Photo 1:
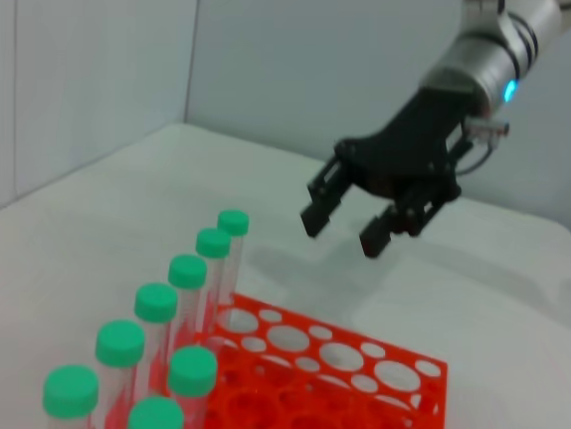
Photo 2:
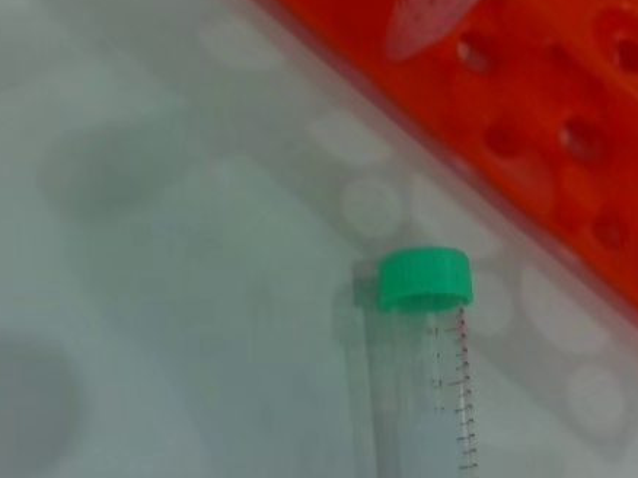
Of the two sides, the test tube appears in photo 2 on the right.
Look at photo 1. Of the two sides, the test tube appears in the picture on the left.
